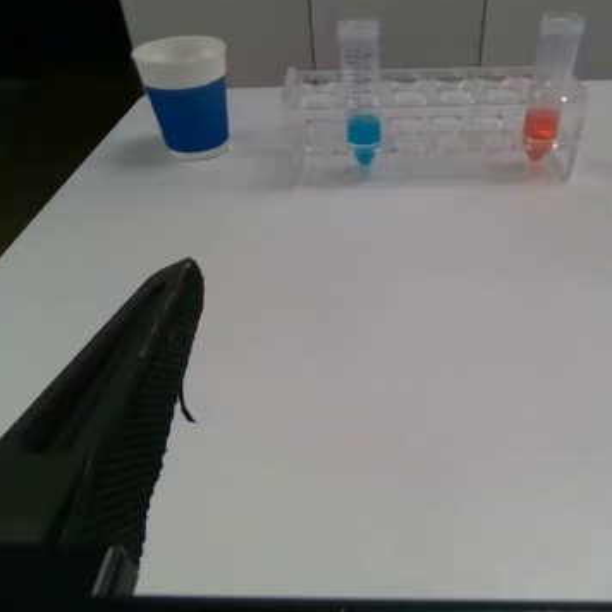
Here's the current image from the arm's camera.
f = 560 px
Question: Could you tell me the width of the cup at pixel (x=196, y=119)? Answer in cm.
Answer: about 6.4 centimeters

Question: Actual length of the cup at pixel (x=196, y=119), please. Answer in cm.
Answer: about 10.8 centimeters

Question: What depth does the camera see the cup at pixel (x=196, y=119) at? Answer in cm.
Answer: about 48.3 centimeters

